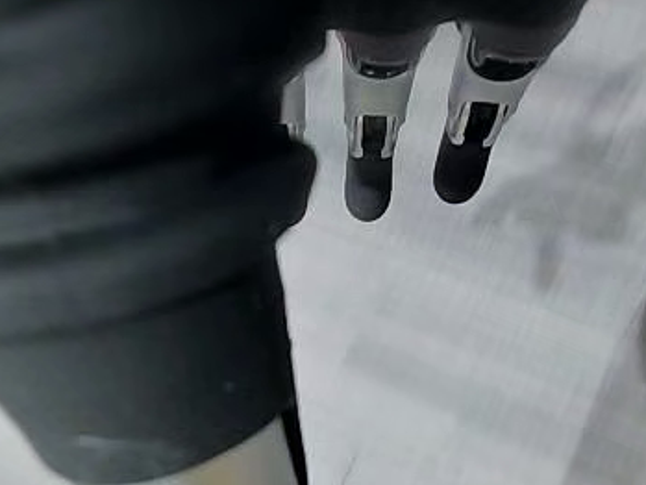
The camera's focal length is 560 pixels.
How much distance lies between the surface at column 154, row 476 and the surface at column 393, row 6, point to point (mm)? 64
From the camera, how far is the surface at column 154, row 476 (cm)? 7.0
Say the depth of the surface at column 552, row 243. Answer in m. 0.562
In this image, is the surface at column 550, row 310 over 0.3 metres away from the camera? yes
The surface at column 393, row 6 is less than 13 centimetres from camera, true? yes
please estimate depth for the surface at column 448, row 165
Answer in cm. 19.0
